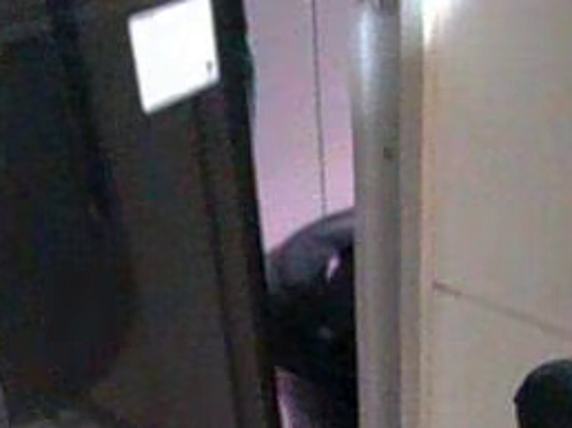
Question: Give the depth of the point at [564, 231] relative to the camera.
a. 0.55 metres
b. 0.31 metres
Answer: a. 0.55 metres

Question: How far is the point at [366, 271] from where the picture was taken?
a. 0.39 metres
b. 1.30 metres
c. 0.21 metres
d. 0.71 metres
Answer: d. 0.71 metres

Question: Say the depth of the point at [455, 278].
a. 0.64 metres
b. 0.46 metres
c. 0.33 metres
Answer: a. 0.64 metres

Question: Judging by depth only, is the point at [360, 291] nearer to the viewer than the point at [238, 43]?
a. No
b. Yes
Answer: a. No

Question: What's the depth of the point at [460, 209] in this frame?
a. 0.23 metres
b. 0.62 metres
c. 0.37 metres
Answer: b. 0.62 metres

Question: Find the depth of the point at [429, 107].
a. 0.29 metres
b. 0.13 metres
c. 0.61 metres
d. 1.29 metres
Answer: c. 0.61 metres

